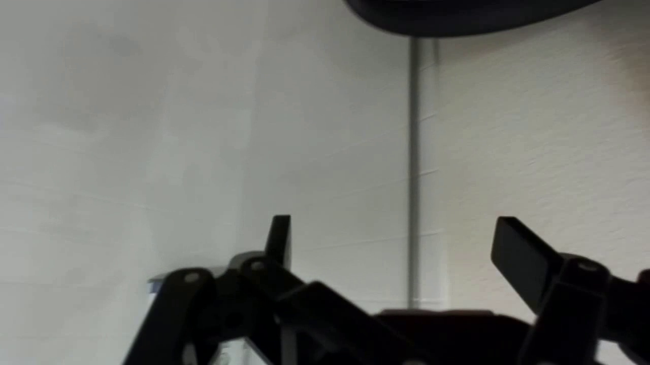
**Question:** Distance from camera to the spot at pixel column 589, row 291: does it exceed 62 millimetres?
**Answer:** Yes

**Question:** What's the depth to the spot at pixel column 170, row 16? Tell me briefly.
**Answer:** Its depth is about 1070 millimetres.

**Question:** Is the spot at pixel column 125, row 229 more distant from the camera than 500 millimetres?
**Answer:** Yes

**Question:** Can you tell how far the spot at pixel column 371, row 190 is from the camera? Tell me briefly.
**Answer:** Depth: 794 millimetres.

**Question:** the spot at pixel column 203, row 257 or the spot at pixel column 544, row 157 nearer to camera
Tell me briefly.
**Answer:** That's the spot at pixel column 544, row 157.

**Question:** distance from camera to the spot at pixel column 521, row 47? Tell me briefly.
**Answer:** Looks like 615 millimetres.

